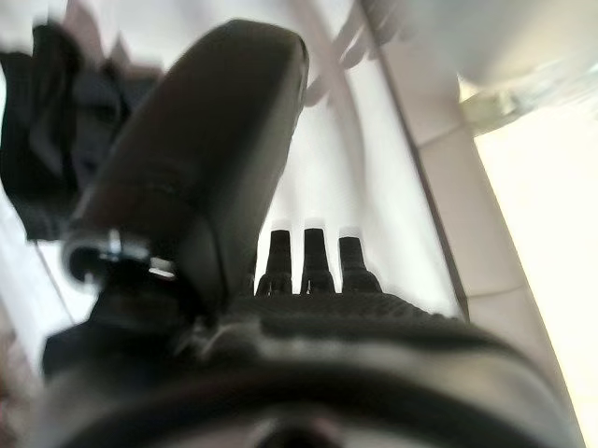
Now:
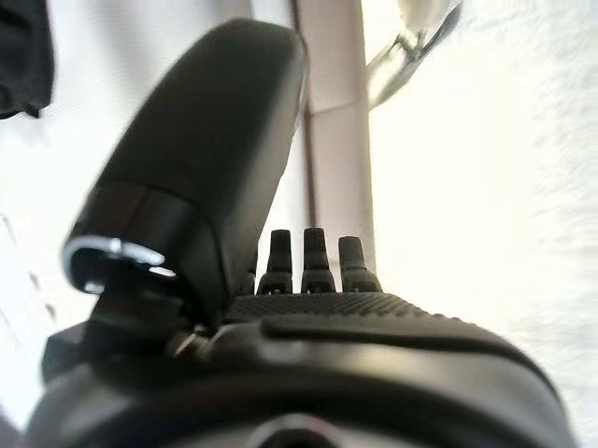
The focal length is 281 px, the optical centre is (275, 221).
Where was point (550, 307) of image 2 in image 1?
out of view
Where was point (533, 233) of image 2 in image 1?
out of view
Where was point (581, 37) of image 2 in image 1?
out of view
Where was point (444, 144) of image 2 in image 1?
[566, 141]
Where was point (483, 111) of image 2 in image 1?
out of view
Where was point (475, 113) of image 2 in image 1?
[593, 101]
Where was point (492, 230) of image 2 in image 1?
out of view
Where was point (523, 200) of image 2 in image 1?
out of view
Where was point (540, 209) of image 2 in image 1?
out of view
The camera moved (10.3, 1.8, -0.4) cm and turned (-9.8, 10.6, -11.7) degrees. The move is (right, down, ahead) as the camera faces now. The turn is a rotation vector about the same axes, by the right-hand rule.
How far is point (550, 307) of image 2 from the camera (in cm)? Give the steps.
Same point in image 1: out of view, so can't triangulate
Estimated depth ≈ 51.2 cm
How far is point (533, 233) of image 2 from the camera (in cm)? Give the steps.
Same point in image 1: out of view, so can't triangulate
Estimated depth ≈ 49.3 cm
